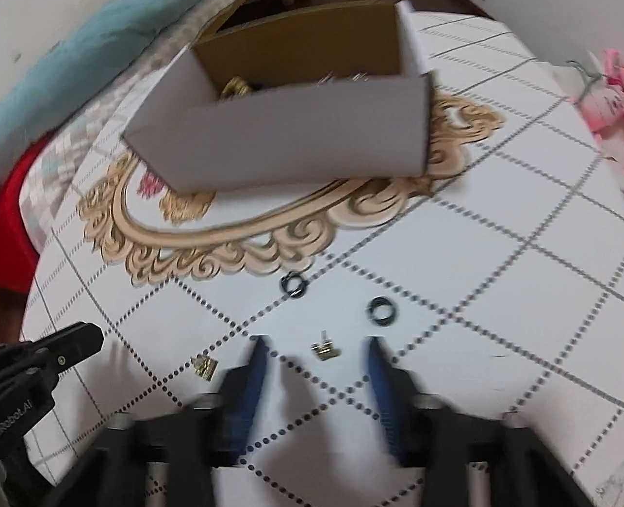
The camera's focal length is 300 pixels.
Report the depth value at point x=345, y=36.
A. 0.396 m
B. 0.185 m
B.
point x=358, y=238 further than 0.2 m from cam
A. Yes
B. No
B.
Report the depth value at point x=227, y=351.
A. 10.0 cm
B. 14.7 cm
B.
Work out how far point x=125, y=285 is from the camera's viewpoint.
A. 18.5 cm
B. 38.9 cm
A.
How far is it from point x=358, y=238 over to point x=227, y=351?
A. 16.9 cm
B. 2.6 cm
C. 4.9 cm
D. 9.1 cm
D.
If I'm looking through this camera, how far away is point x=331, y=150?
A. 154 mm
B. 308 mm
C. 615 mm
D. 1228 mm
A.
